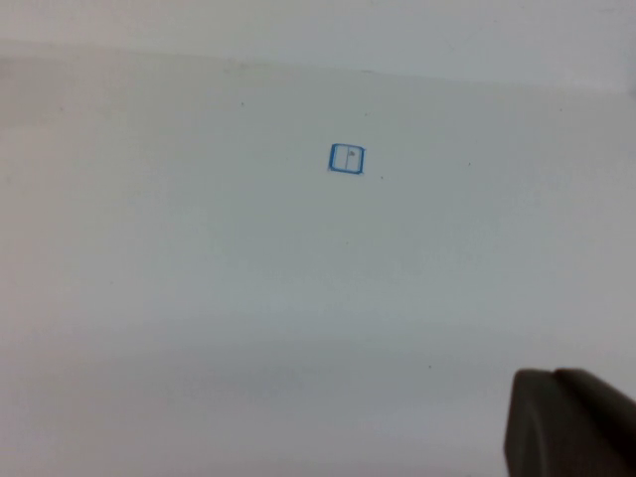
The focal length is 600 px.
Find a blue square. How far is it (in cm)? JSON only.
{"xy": [348, 158], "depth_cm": 38.6}
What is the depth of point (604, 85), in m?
0.497
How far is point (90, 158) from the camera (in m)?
0.353
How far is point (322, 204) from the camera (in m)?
0.349
